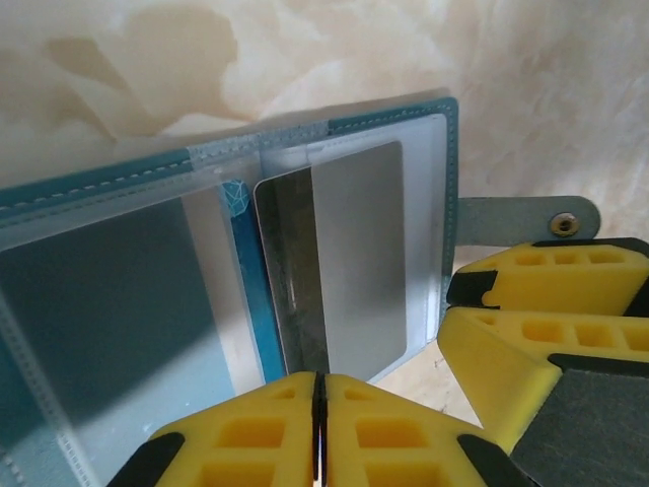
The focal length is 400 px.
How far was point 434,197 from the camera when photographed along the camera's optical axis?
0.153m

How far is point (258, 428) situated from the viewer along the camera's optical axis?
0.231 ft

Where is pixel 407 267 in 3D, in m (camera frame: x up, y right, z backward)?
(-0.008, 0.034, -0.153)

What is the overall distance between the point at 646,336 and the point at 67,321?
14.0 centimetres

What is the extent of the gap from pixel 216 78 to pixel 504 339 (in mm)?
101

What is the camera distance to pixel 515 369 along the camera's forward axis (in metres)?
0.104

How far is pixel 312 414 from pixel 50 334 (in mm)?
59

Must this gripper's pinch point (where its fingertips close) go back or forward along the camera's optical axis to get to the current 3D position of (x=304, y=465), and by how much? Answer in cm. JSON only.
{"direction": "back", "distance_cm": 3.8}

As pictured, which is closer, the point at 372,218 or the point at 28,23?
the point at 28,23

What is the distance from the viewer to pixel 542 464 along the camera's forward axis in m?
0.107

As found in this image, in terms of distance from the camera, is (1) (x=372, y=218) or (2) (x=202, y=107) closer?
(2) (x=202, y=107)

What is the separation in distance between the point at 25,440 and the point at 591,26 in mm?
269

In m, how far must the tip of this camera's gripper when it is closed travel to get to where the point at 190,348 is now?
0.037

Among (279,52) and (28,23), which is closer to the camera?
(28,23)

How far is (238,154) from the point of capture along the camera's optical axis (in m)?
0.103

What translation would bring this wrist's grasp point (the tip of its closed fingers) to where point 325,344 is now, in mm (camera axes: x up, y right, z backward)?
(1, 2, -43)

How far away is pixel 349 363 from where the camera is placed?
0.480 ft

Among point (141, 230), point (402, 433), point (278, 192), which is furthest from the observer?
point (278, 192)

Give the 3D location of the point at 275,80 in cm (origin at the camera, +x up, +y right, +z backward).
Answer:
(4.4, -1.1, -10.5)

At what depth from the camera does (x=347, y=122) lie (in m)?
0.122

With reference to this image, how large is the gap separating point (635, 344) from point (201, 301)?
114mm

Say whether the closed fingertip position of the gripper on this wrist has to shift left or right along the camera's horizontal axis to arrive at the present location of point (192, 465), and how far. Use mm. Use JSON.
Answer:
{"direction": "left", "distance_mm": 18}

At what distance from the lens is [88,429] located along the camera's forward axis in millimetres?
95

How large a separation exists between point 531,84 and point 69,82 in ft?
0.588

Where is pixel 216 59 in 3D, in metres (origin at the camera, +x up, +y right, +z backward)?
(0.045, -0.024, -0.095)

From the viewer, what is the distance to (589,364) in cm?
9.4

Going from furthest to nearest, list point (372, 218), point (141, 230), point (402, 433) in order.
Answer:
point (372, 218), point (141, 230), point (402, 433)
